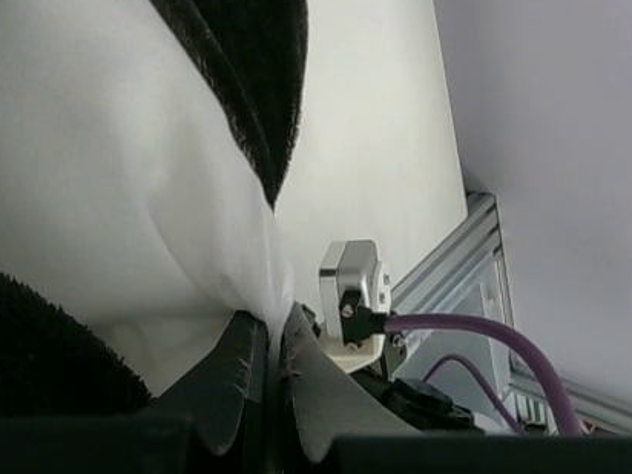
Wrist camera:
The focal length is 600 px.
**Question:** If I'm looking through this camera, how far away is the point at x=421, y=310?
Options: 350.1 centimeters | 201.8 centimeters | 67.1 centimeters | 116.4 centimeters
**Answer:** 67.1 centimeters

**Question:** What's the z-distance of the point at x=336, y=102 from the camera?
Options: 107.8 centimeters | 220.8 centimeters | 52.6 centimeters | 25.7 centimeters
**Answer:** 52.6 centimeters

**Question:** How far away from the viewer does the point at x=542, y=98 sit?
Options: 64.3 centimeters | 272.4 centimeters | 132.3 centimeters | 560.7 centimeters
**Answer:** 64.3 centimeters

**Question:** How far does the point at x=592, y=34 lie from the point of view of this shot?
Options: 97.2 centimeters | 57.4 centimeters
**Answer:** 57.4 centimeters

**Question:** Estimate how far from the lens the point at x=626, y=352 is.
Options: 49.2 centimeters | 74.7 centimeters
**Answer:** 74.7 centimeters

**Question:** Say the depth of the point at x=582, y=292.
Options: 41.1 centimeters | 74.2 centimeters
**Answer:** 74.2 centimeters

